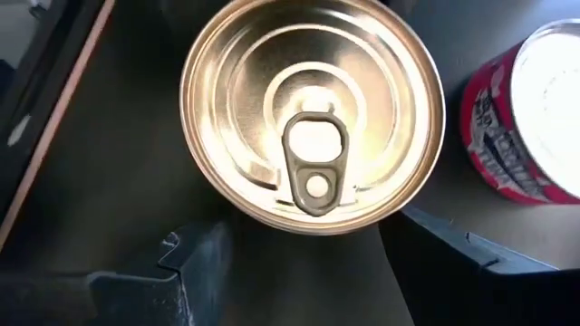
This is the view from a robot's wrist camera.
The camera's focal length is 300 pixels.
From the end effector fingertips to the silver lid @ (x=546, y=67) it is 5.2 inches.
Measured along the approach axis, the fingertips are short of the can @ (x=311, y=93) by 0.2 inches.
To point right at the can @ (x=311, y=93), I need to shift 0.1 inches left and 1.7 inches up.
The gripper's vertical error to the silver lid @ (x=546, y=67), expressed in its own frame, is 2.0 inches up.
